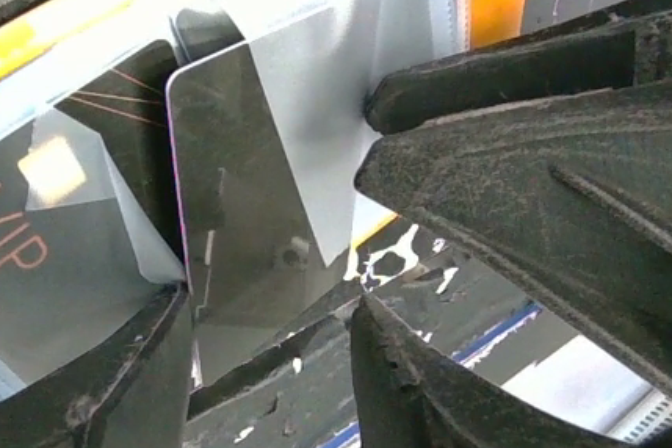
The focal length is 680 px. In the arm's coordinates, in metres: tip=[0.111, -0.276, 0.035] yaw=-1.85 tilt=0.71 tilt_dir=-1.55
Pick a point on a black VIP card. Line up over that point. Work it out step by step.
Black VIP card: pixel (28, 270)
Going straight down, the gripper lands at: (236, 271)
Offset right in the picture ≈ -0.043 m
Offset up in the picture ≈ 0.024 m
Picture right, in the arm's axes = (cos(yaw), sin(yaw)) = (cos(-1.85), sin(-1.85)) = (-0.276, -0.961)
Picture up, in the arm's axes = (-sin(yaw), cos(yaw)) = (0.961, -0.276)
Move = offset right × picture right + offset up × picture up = -0.043 × (-0.276, -0.961) + 0.024 × (0.961, -0.276) = (0.035, 0.035) m
Goal = tip + move = (0.111, -0.276) + (0.035, 0.035) = (0.146, -0.241) m
Length of the move = √(0.035² + 0.035²) = 0.049 m
Already lined up (within 0.02 m)? 0.049 ≥ 0.02, so no
